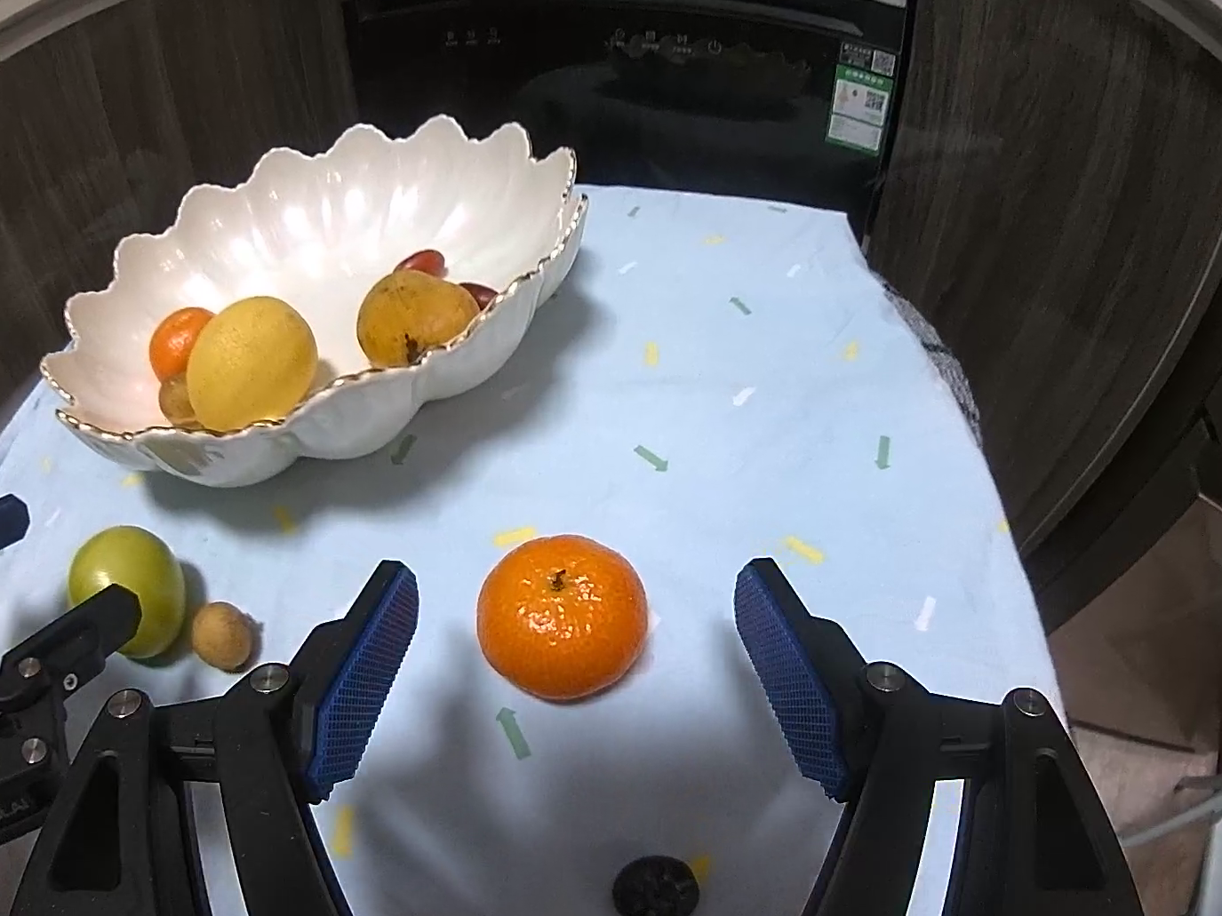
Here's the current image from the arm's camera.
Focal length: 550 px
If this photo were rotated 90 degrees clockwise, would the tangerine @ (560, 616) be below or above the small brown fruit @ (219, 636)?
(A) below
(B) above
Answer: A
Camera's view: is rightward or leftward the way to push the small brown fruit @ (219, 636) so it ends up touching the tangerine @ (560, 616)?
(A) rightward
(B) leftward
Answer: A
